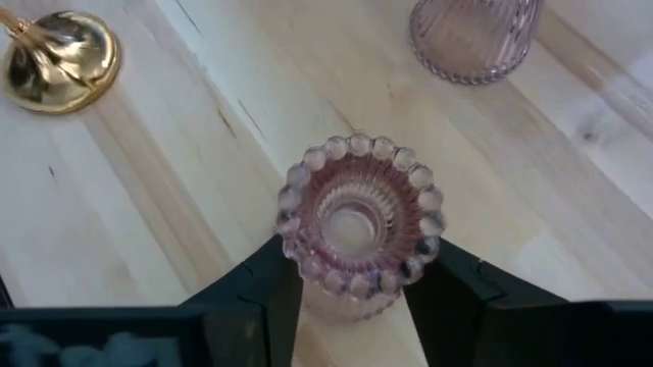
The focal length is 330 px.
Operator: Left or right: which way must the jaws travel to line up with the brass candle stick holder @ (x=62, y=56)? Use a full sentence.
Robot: For alignment with the brass candle stick holder @ (x=62, y=56), the direction of travel is left.
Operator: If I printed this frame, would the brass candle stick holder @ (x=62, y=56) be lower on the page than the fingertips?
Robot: No.
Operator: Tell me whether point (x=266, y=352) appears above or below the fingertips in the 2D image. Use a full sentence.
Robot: In the 2D image, point (x=266, y=352) is below the fingertips.
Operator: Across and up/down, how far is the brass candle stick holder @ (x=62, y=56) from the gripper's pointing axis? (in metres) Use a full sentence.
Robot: The alignment correction needed for the brass candle stick holder @ (x=62, y=56) in the gripper's own frame is 0.155 m to the left and 0.058 m up.
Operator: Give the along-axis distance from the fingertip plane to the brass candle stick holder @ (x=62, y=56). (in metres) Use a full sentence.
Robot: Moving straight along its axis, the tool tip reaches the level of the brass candle stick holder @ (x=62, y=56) after 0.096 m.
